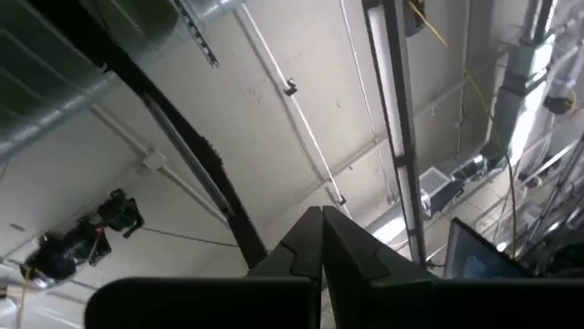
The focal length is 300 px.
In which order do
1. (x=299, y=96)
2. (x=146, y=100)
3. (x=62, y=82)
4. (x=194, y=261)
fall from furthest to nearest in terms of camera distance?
(x=194, y=261)
(x=299, y=96)
(x=62, y=82)
(x=146, y=100)

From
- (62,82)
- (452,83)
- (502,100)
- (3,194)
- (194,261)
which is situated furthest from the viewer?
(502,100)

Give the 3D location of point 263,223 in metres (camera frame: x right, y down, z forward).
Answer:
(-0.300, 0.587, 3.011)

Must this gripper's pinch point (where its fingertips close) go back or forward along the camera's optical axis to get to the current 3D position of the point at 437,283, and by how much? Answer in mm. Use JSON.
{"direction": "back", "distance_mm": 73}

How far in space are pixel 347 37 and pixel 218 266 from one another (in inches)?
96.14

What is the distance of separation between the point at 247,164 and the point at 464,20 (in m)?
2.478

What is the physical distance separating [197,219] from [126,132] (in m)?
1.023

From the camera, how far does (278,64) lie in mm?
2163

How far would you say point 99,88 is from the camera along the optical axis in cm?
128.3

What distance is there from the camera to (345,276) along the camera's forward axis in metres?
0.074

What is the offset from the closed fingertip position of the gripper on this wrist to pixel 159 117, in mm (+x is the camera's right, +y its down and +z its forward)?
(-280, -115, 485)

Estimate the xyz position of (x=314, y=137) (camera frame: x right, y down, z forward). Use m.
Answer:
(0.199, -0.258, 2.734)

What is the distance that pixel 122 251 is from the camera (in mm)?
2331

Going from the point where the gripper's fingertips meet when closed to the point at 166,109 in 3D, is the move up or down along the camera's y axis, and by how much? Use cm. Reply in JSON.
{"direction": "up", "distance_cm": 13.4}

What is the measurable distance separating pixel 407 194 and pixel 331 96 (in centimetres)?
105.5

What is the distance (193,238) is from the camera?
2.632 m

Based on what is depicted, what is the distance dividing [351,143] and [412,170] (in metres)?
0.854

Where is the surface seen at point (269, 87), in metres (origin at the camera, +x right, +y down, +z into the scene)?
(-0.174, -0.589, 2.231)

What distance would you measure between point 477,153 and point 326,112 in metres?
2.661

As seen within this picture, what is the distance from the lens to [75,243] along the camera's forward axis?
1.884m

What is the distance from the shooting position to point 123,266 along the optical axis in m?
2.406

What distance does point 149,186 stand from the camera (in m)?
2.149

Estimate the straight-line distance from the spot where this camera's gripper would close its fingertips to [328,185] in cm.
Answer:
310.0

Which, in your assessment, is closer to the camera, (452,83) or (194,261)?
(194,261)

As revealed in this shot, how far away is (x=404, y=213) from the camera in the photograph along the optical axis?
2.778m

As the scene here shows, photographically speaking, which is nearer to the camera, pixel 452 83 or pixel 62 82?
pixel 62 82

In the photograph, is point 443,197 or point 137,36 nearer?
point 137,36
